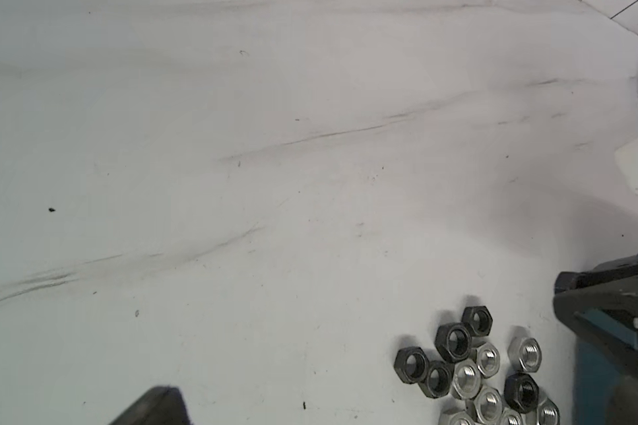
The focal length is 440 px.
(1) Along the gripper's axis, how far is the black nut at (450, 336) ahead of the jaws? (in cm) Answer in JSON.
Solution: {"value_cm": 16.8}
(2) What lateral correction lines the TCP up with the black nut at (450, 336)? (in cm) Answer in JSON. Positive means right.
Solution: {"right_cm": 5.3}
